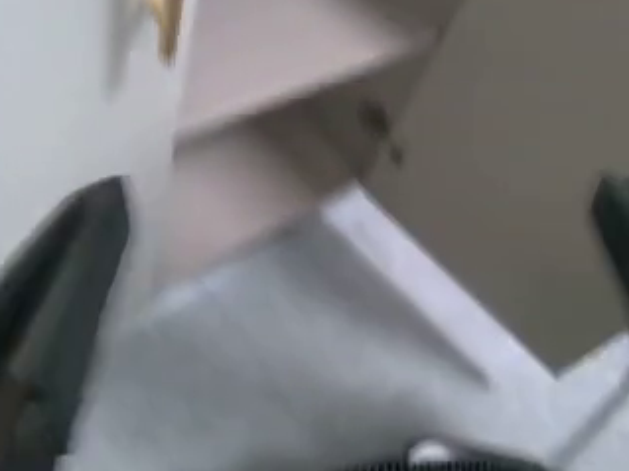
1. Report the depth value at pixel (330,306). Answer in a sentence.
Pixel (330,306) lies at roughly 98.8cm from the camera.
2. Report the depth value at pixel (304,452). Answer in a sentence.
Pixel (304,452) lies at roughly 87.4cm from the camera.
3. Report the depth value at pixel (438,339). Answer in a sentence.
Pixel (438,339) lies at roughly 102.7cm from the camera.
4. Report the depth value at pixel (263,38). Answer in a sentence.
Pixel (263,38) lies at roughly 64.8cm from the camera.
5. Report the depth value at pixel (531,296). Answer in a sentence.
Pixel (531,296) lies at roughly 85.9cm from the camera.
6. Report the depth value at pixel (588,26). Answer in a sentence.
Pixel (588,26) lies at roughly 63.7cm from the camera.
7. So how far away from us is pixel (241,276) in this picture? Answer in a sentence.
Relative to the camera, pixel (241,276) sits at a depth of 94.9cm.
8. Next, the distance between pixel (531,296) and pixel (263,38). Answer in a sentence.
The 3D distance between pixel (531,296) and pixel (263,38) comes to 48.8cm.
